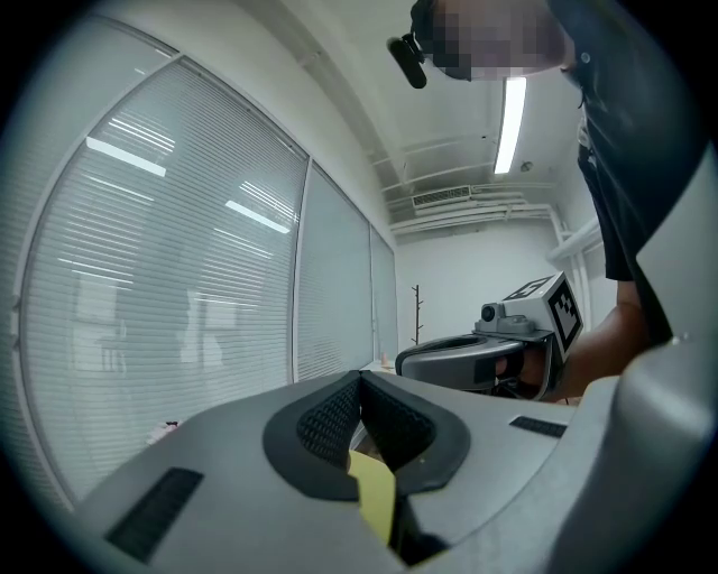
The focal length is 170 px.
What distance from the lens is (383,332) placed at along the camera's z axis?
2069 mm

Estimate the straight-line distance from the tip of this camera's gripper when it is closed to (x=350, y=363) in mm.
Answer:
1356

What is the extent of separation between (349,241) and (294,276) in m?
0.760

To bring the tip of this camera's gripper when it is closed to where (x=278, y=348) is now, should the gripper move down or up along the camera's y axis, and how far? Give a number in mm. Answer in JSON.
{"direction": "down", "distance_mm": 247}

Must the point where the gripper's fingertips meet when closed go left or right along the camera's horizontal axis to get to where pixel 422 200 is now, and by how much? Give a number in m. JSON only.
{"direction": "right", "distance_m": 0.958}

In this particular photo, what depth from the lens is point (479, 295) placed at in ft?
7.691

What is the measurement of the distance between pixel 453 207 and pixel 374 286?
177.0 cm

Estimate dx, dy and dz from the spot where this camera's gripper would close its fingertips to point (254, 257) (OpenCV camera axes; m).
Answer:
(-0.484, -0.195, 0.588)

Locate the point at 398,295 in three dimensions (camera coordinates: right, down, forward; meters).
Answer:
(0.690, 0.126, 2.831)

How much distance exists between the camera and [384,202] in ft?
8.691

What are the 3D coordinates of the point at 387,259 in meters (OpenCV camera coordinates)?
(0.446, -0.435, 2.531)

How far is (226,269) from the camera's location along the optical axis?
0.578 meters

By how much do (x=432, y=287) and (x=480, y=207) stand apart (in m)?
1.484

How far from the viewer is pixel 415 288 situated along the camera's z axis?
2746 mm

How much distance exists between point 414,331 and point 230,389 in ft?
8.319

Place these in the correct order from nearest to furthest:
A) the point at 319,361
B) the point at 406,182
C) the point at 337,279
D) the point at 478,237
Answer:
1. the point at 319,361
2. the point at 337,279
3. the point at 406,182
4. the point at 478,237

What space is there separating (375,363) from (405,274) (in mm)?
1740

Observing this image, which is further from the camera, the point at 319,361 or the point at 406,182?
the point at 406,182

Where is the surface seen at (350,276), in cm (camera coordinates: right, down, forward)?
(-6.7, -10.3, 147.7)

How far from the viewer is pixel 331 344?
1.144 m

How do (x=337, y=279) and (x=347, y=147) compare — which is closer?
(x=337, y=279)

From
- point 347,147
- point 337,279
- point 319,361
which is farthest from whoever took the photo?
point 347,147

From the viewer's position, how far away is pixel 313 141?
108.9 centimetres

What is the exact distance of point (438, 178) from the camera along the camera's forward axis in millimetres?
2363

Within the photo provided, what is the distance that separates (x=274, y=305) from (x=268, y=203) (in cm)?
53.3

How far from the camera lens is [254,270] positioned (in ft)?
2.283

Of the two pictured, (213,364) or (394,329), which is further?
(394,329)
